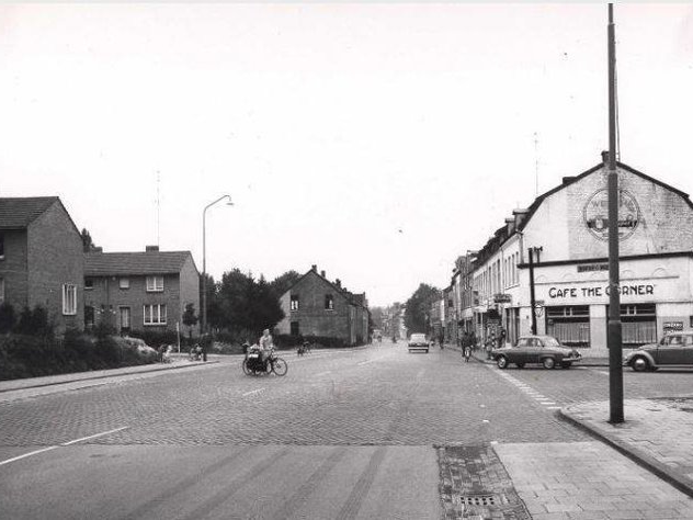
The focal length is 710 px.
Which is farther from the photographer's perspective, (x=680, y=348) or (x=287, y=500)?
(x=680, y=348)

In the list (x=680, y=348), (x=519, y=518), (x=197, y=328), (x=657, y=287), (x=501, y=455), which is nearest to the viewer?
(x=519, y=518)

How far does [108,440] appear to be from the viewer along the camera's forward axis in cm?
1094

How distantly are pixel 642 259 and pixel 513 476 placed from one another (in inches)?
1307

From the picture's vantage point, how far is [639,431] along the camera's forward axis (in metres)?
10.5

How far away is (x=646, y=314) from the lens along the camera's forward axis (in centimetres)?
3745

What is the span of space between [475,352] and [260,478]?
4810 centimetres

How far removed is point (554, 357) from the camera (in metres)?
30.0

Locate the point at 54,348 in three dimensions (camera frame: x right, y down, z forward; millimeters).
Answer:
(-12097, 3657, 29802)

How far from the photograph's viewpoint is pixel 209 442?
34.7 feet

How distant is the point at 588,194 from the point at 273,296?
3558 cm

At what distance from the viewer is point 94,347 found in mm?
33357

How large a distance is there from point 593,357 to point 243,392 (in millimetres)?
24993

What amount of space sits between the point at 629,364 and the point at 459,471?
21815 mm

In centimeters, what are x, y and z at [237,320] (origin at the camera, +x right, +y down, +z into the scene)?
(-1054, 589, 6922)

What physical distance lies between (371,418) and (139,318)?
53779mm

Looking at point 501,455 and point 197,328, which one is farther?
point 197,328

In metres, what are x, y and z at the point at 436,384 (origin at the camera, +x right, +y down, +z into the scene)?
(2.76, 3.80, 21.75)

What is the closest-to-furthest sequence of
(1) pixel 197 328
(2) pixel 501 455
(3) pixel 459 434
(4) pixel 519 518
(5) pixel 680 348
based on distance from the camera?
(4) pixel 519 518, (2) pixel 501 455, (3) pixel 459 434, (5) pixel 680 348, (1) pixel 197 328

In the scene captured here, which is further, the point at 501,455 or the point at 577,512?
the point at 501,455

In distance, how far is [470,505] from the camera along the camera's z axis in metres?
6.83

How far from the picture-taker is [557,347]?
30.3 meters

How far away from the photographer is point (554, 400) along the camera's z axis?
16193mm
